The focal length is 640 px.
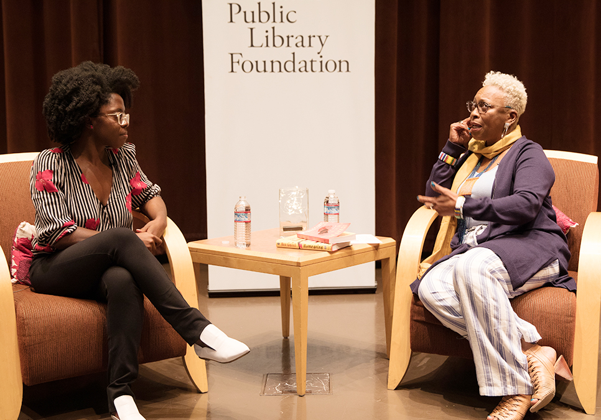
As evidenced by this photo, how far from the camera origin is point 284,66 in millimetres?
3695

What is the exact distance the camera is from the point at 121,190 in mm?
2441

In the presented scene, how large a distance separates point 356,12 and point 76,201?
2096 mm

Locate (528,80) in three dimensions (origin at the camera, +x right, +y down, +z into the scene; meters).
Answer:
(1.59, -0.90, 4.47)

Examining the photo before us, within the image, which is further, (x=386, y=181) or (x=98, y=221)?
(x=386, y=181)

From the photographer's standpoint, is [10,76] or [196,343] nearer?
[196,343]

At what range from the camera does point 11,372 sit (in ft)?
6.66

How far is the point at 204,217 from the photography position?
195 inches

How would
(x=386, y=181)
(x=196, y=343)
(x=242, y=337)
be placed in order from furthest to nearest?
(x=386, y=181), (x=242, y=337), (x=196, y=343)

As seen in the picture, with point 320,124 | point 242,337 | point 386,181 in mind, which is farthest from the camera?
point 386,181

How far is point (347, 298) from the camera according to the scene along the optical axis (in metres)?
3.80

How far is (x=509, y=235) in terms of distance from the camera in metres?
2.36

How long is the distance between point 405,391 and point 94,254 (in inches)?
49.7

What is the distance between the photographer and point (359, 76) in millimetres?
3701

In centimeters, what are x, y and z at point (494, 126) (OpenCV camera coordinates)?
(76, -33, 252)

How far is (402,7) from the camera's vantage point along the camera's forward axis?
15.0 ft

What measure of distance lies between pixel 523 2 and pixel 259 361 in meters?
3.11

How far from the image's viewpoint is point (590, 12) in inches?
167

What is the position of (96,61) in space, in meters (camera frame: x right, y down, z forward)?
(-1.40, -1.02, 4.40)

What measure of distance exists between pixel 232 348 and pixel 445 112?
2.89m

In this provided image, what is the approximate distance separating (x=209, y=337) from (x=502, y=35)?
3.33 metres

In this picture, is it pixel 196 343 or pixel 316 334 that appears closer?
pixel 196 343

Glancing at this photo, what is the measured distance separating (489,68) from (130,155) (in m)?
2.83
